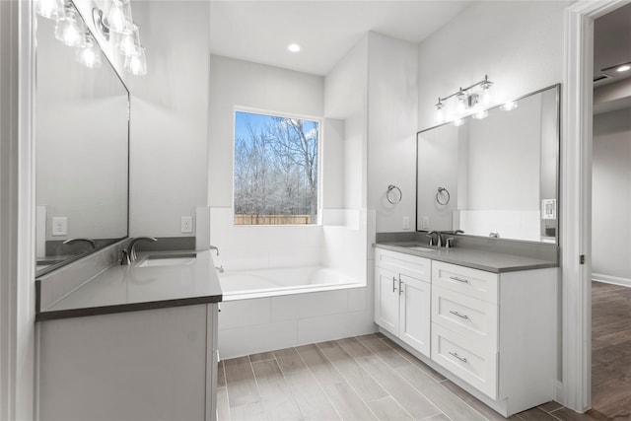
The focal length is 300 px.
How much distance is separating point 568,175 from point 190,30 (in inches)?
108

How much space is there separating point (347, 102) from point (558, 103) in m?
1.96

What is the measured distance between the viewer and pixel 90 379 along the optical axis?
3.05 ft

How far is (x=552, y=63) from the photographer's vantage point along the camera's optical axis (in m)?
1.91

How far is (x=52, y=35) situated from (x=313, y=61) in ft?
8.97

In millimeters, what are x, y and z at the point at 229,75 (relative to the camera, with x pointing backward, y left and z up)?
(-3354, 968, 1516)

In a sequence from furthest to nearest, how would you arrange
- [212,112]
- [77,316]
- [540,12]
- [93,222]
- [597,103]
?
[597,103], [212,112], [540,12], [93,222], [77,316]

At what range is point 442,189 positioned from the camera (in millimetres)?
2801

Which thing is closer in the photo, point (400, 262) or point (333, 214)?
point (400, 262)

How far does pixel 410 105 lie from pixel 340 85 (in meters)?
0.84

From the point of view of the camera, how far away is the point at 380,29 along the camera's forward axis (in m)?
2.83

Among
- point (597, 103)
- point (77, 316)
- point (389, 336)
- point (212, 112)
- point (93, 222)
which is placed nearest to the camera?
point (77, 316)

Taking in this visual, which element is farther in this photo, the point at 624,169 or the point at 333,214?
the point at 624,169

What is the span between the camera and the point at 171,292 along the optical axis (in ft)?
3.63

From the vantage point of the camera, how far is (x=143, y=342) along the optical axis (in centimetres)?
100

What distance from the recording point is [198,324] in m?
1.06

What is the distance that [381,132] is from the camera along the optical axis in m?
2.91

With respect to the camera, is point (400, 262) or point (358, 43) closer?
point (400, 262)

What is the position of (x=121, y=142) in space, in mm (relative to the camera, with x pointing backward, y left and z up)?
(-1896, 1229, 431)

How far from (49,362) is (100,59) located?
1410 mm

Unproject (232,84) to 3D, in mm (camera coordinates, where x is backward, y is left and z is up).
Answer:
(-3367, 939, 1422)

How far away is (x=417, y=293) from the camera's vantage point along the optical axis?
2.31 meters

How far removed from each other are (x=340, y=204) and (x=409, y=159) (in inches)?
42.6
